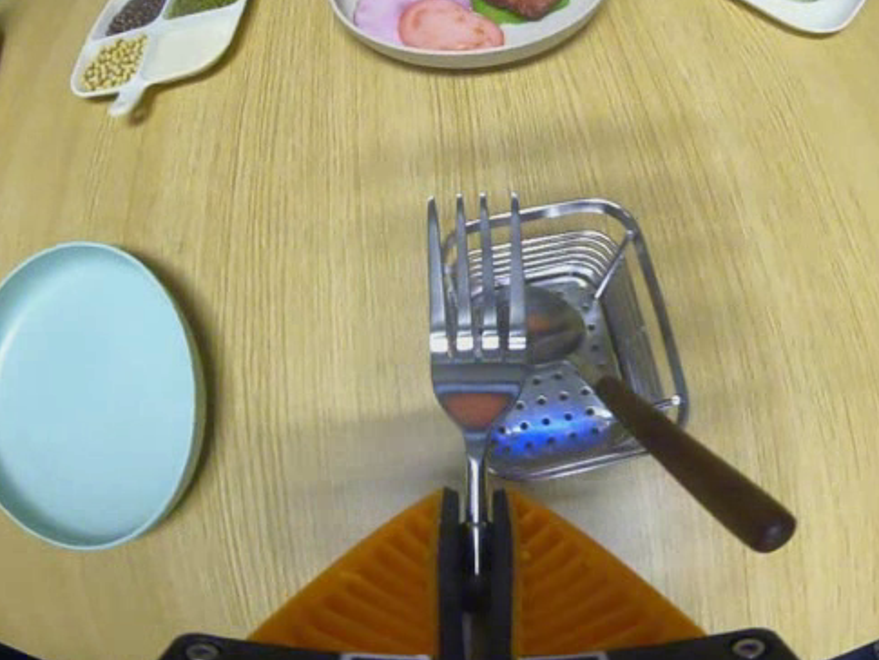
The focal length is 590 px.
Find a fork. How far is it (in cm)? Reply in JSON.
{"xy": [466, 367], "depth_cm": 16.0}
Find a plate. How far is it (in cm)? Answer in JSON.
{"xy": [78, 358], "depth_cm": 30.9}
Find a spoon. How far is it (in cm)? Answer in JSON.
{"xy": [740, 503], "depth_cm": 8.8}
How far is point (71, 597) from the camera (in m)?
0.258
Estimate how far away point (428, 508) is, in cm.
13.1
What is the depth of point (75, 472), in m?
0.282
